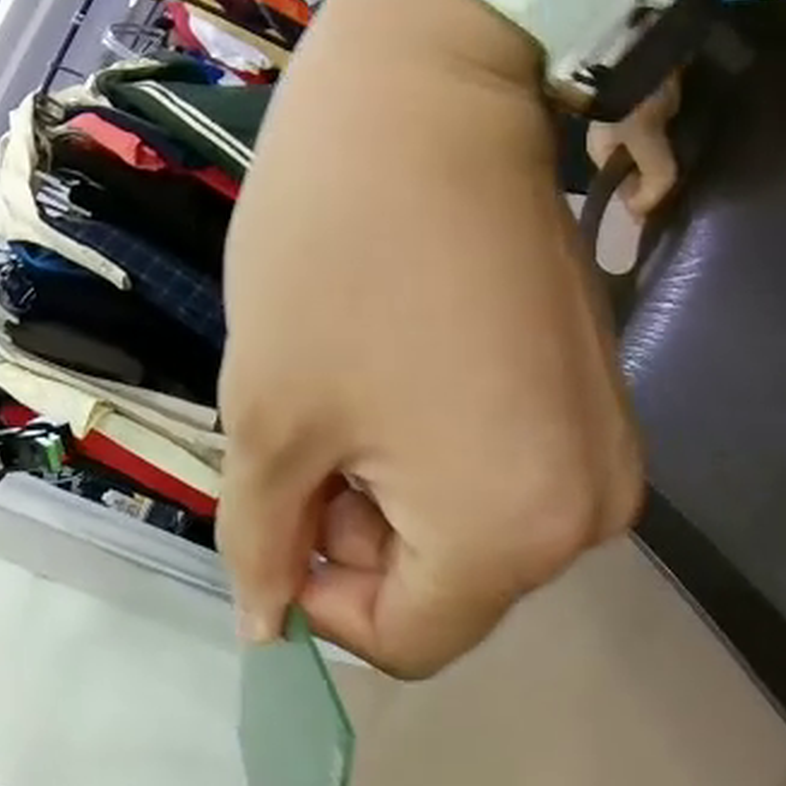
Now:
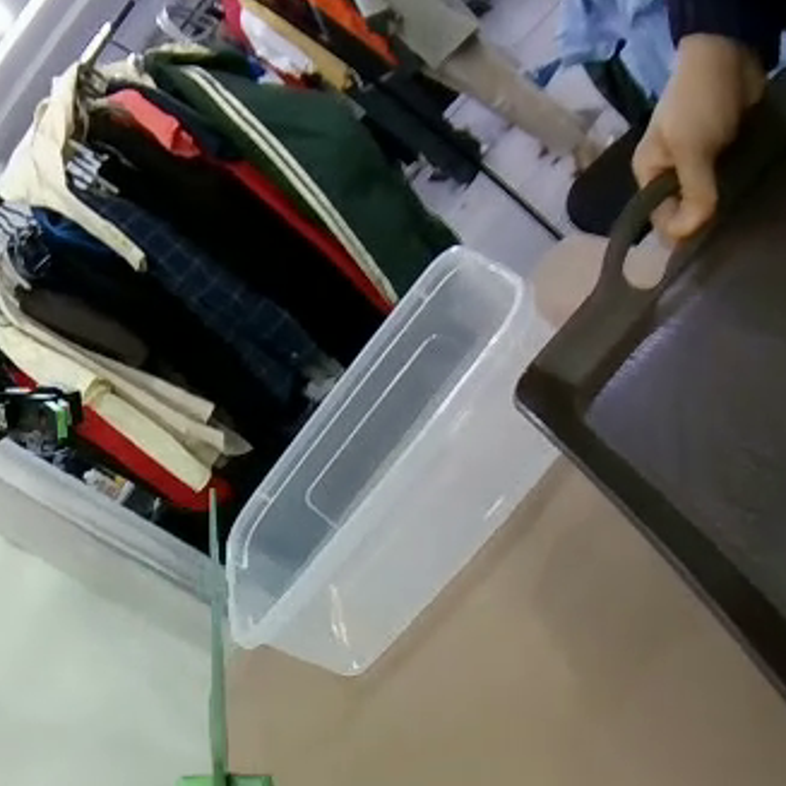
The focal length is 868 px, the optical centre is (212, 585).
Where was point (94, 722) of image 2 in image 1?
[143, 741]
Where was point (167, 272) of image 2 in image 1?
[150, 287]
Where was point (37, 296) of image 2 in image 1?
[26, 329]
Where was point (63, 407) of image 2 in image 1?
[55, 441]
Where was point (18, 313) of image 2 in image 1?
[11, 348]
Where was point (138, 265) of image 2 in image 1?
[121, 284]
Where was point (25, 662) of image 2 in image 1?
[66, 691]
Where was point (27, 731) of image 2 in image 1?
[78, 759]
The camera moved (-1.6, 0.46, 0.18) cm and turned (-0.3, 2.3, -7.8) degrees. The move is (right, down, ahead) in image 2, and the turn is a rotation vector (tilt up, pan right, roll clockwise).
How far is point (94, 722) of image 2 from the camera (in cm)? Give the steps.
Match in image 1: (143, 741)
Lens distortion: small
Without the rotation = (143, 741) rotated by (0.3, -2.3, 7.8) degrees = (88, 724)
Disparity in x = 88 - 94 = -6 px, too small to triangulate
Depth ~ 205.1 cm
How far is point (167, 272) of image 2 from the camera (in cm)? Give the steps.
Match in image 1: (150, 287)
Lens distortion: too large to triangulate
Depth ~ 165.2 cm
